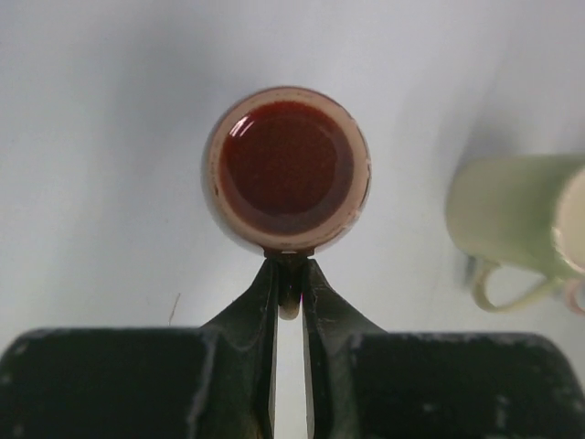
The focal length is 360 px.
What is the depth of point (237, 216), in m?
0.092
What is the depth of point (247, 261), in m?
0.244
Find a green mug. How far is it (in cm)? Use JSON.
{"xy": [515, 208], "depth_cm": 23.5}
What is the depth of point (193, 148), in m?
0.224
